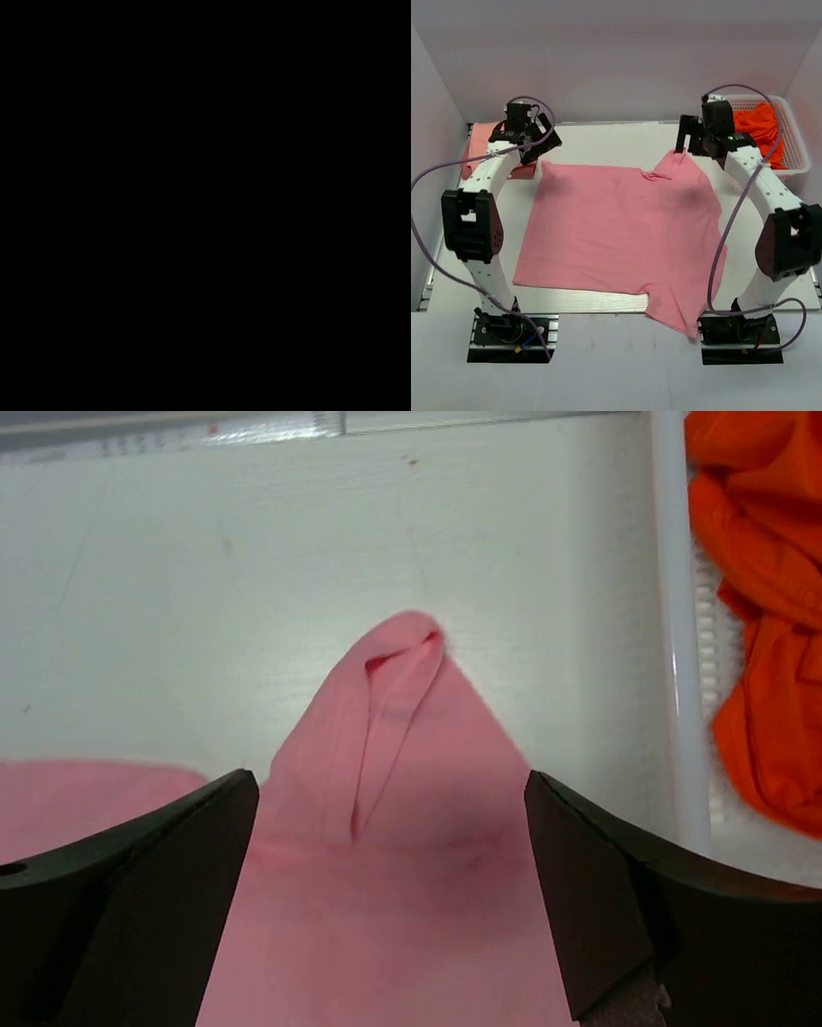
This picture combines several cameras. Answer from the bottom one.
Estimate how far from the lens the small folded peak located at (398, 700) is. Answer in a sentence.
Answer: In this image, the depth of the small folded peak located at (398, 700) is roughly 31.7 centimetres.
